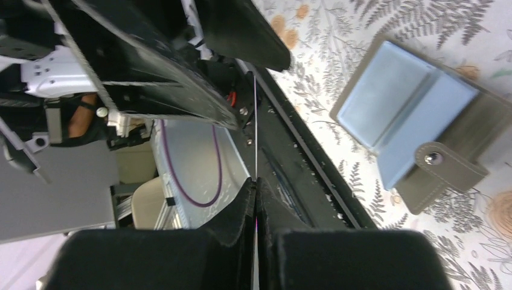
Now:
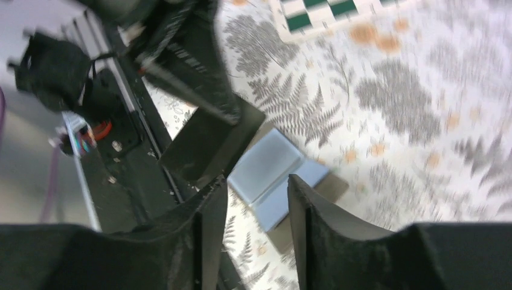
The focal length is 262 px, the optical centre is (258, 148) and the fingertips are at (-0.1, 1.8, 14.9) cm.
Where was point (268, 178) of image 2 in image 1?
[386, 114]
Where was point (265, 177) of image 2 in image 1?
[382, 114]
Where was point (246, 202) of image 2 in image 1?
[365, 146]
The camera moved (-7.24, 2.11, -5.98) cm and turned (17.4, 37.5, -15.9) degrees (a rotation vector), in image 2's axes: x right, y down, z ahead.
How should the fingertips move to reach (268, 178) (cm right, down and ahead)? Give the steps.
Same point in image 1: (386, 114)
Lens distortion: small
With the camera's turn undone = (386, 114) rotated by (-17.4, -37.5, 15.9) degrees = (199, 206)
Shift in x = 199 - 268 = -69 px
Pixels from centre = 199 - 258 = -59 px
Depth = (focal length × move right - pixels from centre × move ahead) / shift = (262 × (-7.24) - (-59) × (-5.98)) / (-69) = (-1896.88 - 352.82) / (-69) = -2249.7 / (-69) = 32.6 cm
Right of the camera = (x - centre x) × depth / focal length = (268 - 258) × 32.6 / 262 = 1.2 cm
Down from the camera = (y - centre y) × depth / focal length = (178 - 148) × 32.6 / 262 = 3.7 cm
From the fingertips = (right, down, depth) - fingertips = (1.2, 3.7, 32.6) - (-0.1, 1.8, 14.9) = (1.3, 1.9, 17.7) cm
Would closing now pinch that exact spot? no
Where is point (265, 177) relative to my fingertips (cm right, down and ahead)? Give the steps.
Same point in image 1: (382, 114)
Lens distortion: small
With the camera's turn undone = (382, 114) rotated by (-17.4, -37.5, 15.9) degrees = (196, 205)
Shift in x = 196 - 265 = -69 px
Pixels from centre = 196 - 258 = -62 px
Depth = (focal length × move right - pixels from centre × move ahead) / shift = (262 × (-7.24) - (-62) × (-5.98)) / (-69) = (-1896.88 - 370.76) / (-69) = -2267.64 / (-69) = 32.9 cm
Right of the camera = (x - centre x) × depth / focal length = (265 - 258) × 32.9 / 262 = 0.9 cm
Down from the camera = (y - centre y) × depth / focal length = (177 - 148) × 32.9 / 262 = 3.6 cm
From the fingertips = (right, down, depth) - fingertips = (0.9, 3.6, 32.9) - (-0.1, 1.8, 14.9) = (1.0, 1.8, 18.0) cm
Would closing now pinch that exact spot? no
